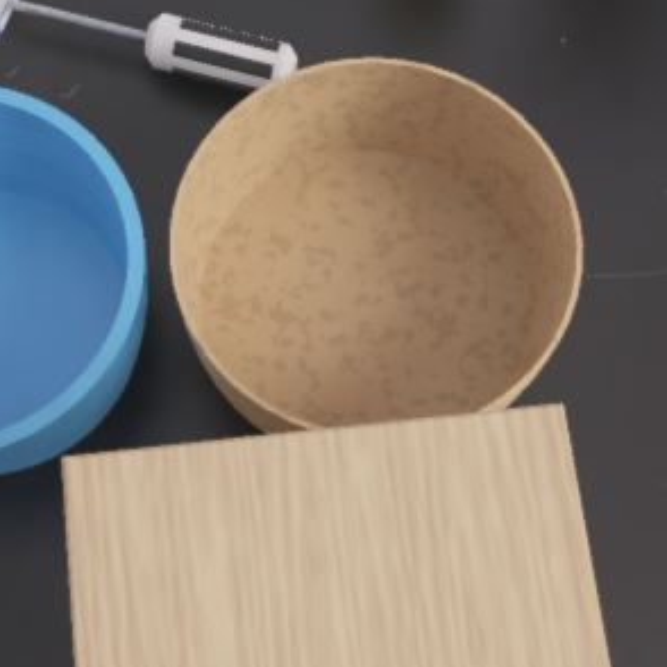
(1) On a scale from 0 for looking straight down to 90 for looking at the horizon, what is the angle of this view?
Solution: Approx. 20°.
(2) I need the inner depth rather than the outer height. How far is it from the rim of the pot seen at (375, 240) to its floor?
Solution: Approx. 4 cm.
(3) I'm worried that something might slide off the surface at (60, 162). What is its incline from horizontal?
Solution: Approx. 83°.
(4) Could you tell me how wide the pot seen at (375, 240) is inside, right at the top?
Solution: Approx. 11 cm.
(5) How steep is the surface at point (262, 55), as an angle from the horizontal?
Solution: Approx. 8°.
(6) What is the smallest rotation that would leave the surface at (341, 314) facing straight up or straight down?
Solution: Approx. 0°.
